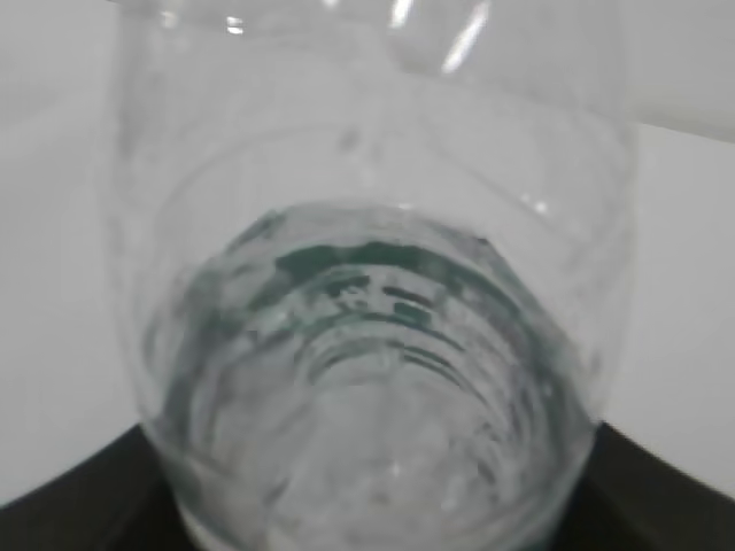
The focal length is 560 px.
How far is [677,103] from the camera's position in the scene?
39.0 cm

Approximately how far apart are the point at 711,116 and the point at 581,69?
0.314 ft

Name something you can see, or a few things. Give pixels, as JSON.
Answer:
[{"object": "bottle", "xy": [368, 288]}]

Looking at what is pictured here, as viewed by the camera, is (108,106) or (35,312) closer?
(35,312)

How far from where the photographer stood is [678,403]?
215 millimetres

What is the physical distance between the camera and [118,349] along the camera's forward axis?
220mm

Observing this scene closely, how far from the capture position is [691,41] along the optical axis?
363 millimetres

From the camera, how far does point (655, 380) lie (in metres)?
0.222

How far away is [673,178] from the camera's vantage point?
34.0cm

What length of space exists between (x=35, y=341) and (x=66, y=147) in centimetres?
15.1

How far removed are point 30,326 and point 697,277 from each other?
0.295 m

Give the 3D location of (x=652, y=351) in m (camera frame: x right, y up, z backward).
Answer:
(0.116, -0.040, -0.234)

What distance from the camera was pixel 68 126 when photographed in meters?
0.345

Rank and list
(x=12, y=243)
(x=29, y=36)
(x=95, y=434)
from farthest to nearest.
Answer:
1. (x=29, y=36)
2. (x=12, y=243)
3. (x=95, y=434)

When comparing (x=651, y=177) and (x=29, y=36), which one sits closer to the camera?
(x=651, y=177)

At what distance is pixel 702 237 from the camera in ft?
0.971

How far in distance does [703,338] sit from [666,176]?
0.439ft

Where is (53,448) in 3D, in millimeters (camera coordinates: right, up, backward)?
(-104, -63, -186)
